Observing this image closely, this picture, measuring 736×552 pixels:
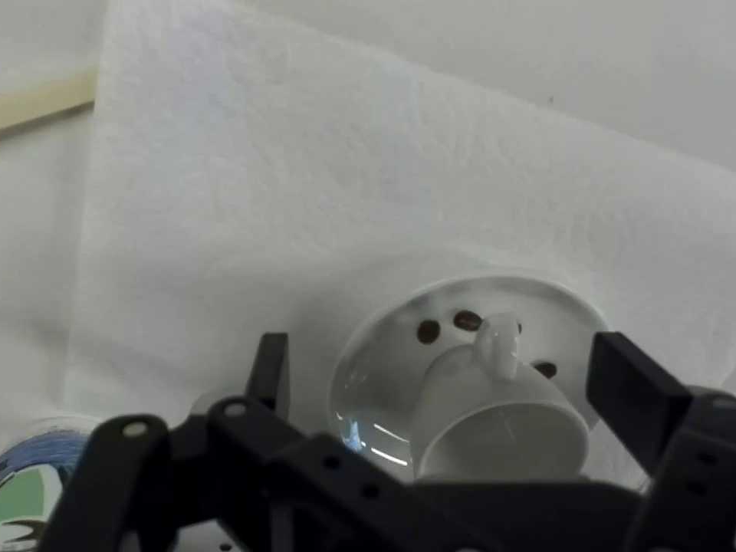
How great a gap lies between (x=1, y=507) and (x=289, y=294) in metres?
0.128

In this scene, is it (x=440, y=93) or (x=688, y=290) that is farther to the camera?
(x=688, y=290)

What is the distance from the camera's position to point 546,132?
20.3 cm

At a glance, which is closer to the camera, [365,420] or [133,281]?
[133,281]

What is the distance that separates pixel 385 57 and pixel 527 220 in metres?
0.082

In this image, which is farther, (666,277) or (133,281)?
(666,277)

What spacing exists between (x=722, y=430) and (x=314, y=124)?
0.143 metres

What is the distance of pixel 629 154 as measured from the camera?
211 mm

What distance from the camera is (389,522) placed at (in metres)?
0.077

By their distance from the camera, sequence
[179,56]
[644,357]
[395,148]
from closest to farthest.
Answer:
[644,357], [179,56], [395,148]

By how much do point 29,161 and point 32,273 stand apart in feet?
0.145

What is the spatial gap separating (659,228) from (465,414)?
0.360 feet

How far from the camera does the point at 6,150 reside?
0.184 meters

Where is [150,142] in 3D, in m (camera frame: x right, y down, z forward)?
(-0.074, -0.045, 0.187)

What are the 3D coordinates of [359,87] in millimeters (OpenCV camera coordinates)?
(-3, -63, 188)

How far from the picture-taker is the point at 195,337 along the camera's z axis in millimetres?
226

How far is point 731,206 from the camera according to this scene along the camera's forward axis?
0.744ft

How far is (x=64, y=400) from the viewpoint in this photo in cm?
23.3

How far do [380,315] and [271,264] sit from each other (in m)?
0.049

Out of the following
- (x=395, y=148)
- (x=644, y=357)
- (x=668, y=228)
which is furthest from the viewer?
(x=668, y=228)

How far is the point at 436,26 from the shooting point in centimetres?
18.2

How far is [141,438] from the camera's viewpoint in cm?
10.1

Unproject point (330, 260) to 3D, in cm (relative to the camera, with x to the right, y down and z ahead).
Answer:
(-1.5, -0.6, 21.6)
